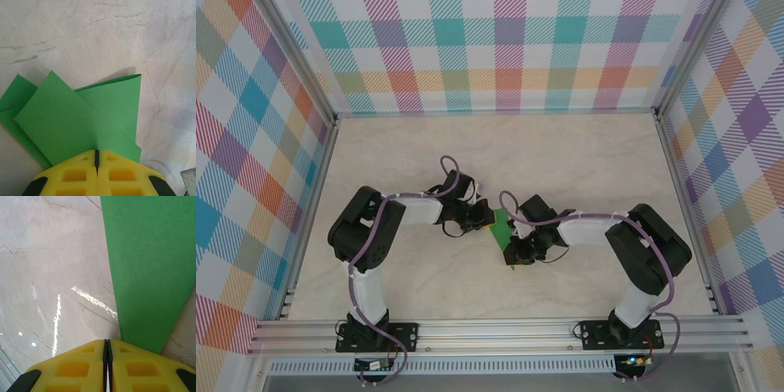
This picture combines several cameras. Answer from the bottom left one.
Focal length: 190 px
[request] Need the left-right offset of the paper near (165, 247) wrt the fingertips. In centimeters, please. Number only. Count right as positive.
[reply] 1.8
